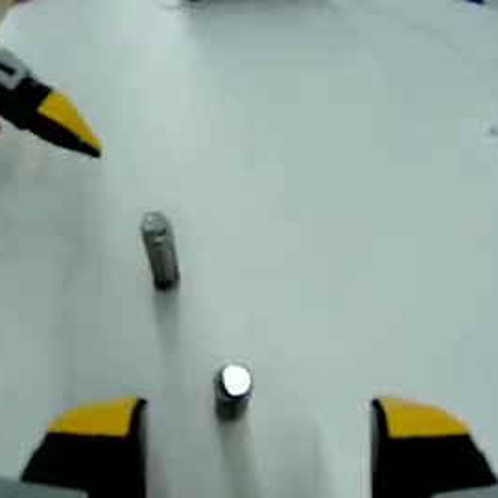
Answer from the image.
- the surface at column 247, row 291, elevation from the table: 0.000 m.
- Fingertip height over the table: 0.066 m.
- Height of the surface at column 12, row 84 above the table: 0.095 m.
